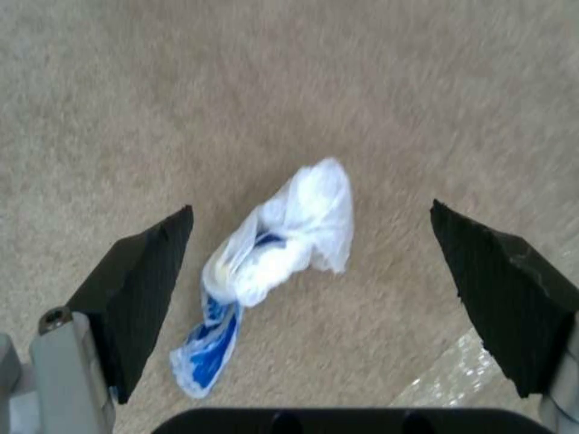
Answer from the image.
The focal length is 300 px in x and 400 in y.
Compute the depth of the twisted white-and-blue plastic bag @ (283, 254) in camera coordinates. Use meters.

0.252

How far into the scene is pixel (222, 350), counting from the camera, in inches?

10.3

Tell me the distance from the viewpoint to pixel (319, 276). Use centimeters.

30.2

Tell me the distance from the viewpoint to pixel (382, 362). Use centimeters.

30.0

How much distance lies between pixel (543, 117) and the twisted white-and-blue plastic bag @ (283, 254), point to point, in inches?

13.6

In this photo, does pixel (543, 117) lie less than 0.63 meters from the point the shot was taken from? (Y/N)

Y.

